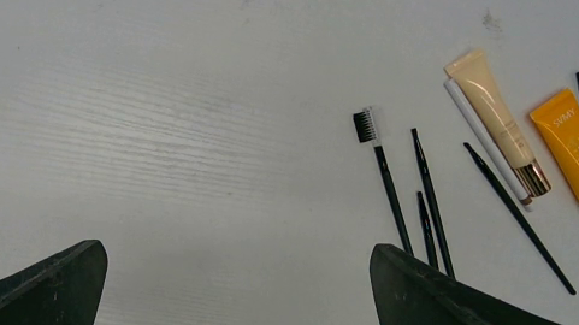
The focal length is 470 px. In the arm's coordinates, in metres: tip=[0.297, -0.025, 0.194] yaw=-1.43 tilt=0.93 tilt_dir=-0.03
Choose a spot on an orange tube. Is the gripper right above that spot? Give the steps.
Orange tube: pixel (577, 151)
Spot straight below the gripper: (187, 229)
Gap right in the picture ≈ 0.303 m
Gap up in the picture ≈ 0.062 m
Picture right, in the arm's axes = (cos(yaw), sin(yaw)) = (cos(-1.43), sin(-1.43)) = (0.140, -0.990)
Picture up, in the arm's axes = (-sin(yaw), cos(yaw)) = (0.990, 0.140)
Move = gap right × picture right + gap up × picture up = 0.303 × (0.140, -0.990) + 0.062 × (0.990, 0.140) = (0.104, -0.291) m
New position = tip + move = (0.297, -0.025) + (0.104, -0.291) = (0.401, -0.316) m
Distance to move = √(0.104² + (-0.291)²) = 0.309 m
Lined up (within 0.02 m)? 0.309 ≥ 0.02, so no
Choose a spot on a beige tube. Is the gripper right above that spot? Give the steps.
Beige tube: pixel (498, 118)
Spot straight below the gripper: (187, 229)
Gap right in the picture ≈ 0.233 m
Gap up in the picture ≈ 0.085 m
Picture right, in the arm's axes = (cos(yaw), sin(yaw)) = (cos(-1.43), sin(-1.43)) = (0.140, -0.990)
Picture up, in the arm's axes = (-sin(yaw), cos(yaw)) = (0.990, 0.140)
Move = gap right × picture right + gap up × picture up = 0.233 × (0.140, -0.990) + 0.085 × (0.990, 0.140) = (0.117, -0.219) m
New position = tip + move = (0.297, -0.025) + (0.117, -0.219) = (0.414, -0.244) m
Distance to move = √(0.117² + (-0.219)²) = 0.248 m
Lined up (within 0.02 m)? 0.248 ≥ 0.02, so no
